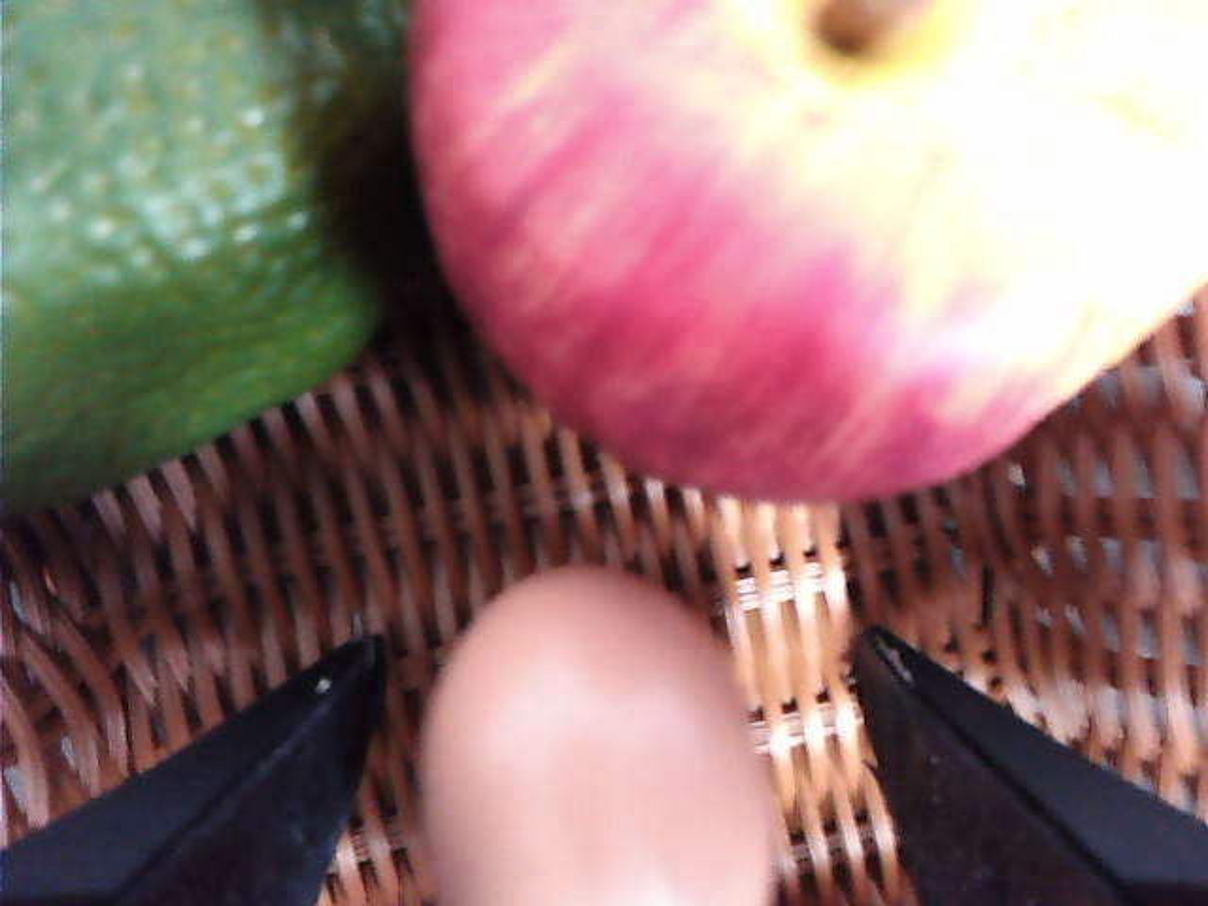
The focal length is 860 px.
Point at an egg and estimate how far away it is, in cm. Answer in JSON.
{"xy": [593, 774], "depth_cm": 8.8}
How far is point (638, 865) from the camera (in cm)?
8.9
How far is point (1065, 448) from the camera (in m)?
0.112
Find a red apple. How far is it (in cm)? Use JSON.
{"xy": [803, 250], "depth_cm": 5.2}
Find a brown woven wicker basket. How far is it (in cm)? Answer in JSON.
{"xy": [384, 501], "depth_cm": 12.4}
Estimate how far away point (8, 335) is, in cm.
7.0
